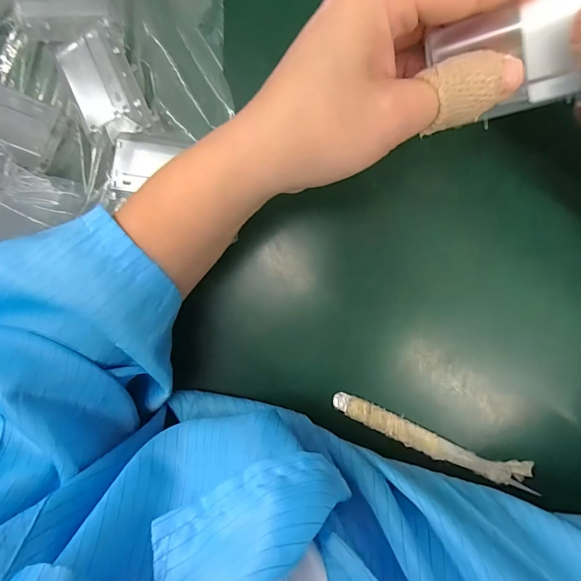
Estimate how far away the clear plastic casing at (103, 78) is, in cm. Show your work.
Edges: (89, 30), (136, 132)
Real span parallel to the image plane: about 6.7 cm
Span in pixels = sqrt((136 - 89)^2 + (132 - 30)^2) = 112 px
Focal length: about 380 px
Depth = focal length * real span / span in pixels = 380 * 6.7 / 112 = 22.7 cm
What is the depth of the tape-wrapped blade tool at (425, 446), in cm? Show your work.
Edges: (332, 404), (532, 477)
Real span parallel to the image plane: about 13.1 cm
Span in pixels = sqrt((532 - 332)^2 + (477 - 404)^2) = 213 px
Depth = focal length * real span / span in pixels = 380 * 13.1 / 213 = 23.4 cm
